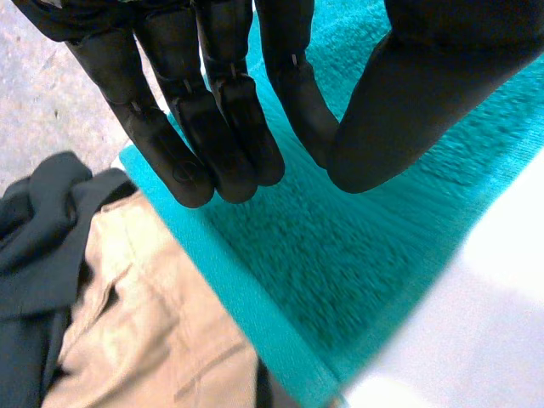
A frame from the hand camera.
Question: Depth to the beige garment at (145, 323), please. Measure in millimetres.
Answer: 158 millimetres.

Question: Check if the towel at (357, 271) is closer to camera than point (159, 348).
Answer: Yes.

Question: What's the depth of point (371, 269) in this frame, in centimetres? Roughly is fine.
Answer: 12 centimetres.

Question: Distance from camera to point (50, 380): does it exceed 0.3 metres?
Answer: No.

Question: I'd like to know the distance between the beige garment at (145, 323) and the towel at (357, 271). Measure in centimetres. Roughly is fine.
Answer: 10 centimetres.

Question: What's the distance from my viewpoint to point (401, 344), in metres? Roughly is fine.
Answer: 0.11 metres.

